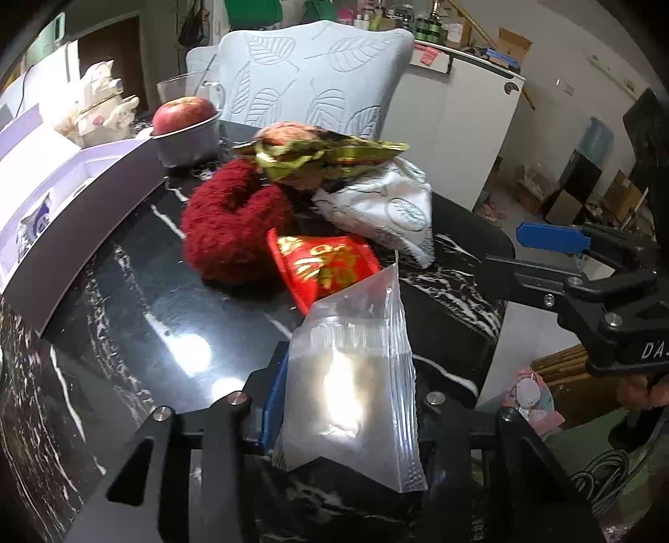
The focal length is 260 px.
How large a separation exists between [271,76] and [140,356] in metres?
0.537

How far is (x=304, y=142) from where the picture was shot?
0.401 ft

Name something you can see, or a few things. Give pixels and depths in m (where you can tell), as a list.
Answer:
- white patterned pouch [385, 209]: 0.154 m
- red foil packet [326, 263]: 0.128 m
- white figurine [100, 105]
- clear zip bag [356, 376]
- crumpled gold-green wrapper [318, 155]: 0.129 m
- apple [184, 125]: 0.199 m

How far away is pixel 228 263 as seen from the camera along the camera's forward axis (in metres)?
0.128

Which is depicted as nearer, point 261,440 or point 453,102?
point 261,440

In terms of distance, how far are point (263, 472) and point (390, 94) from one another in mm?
471

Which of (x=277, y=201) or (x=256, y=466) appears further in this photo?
(x=277, y=201)

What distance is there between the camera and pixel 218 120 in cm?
23.3

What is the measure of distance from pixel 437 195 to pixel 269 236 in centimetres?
19.6

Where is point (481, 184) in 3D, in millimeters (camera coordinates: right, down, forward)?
(891, -589, 1279)

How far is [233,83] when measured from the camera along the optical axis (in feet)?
1.352

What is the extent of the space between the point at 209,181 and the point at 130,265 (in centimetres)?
9.6

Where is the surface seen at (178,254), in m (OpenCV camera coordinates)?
(-0.116, -0.021, 0.168)

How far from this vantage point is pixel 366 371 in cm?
8.1

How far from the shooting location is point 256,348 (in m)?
0.131

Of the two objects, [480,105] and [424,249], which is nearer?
[424,249]

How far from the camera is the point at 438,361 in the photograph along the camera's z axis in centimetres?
13.3

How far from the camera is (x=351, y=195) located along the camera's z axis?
0.150m
